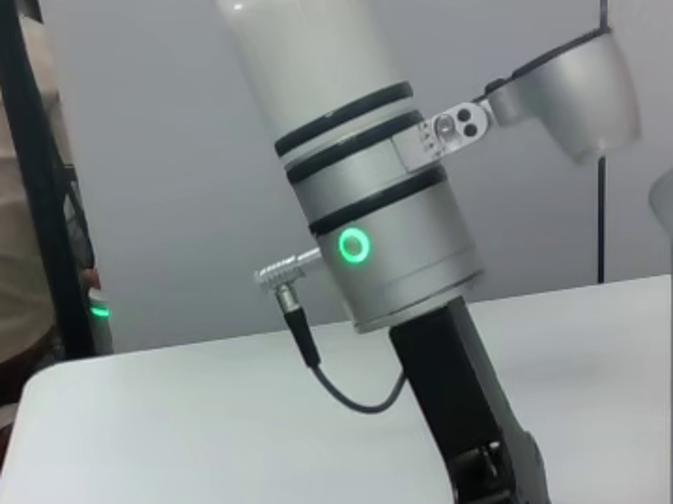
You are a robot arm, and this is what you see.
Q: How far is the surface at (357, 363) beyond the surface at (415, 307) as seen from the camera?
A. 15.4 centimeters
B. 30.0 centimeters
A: B. 30.0 centimeters
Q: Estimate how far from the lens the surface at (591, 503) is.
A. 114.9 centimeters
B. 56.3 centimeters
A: B. 56.3 centimeters
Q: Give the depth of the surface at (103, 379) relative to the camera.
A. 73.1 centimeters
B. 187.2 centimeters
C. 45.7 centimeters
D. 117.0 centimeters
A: A. 73.1 centimeters
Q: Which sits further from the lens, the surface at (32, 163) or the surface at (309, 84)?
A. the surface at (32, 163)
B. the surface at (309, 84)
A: A. the surface at (32, 163)
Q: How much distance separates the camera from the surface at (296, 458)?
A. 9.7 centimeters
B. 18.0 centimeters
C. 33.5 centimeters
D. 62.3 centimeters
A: D. 62.3 centimeters
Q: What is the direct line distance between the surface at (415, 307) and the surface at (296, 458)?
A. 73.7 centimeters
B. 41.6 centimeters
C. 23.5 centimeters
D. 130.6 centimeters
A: C. 23.5 centimeters
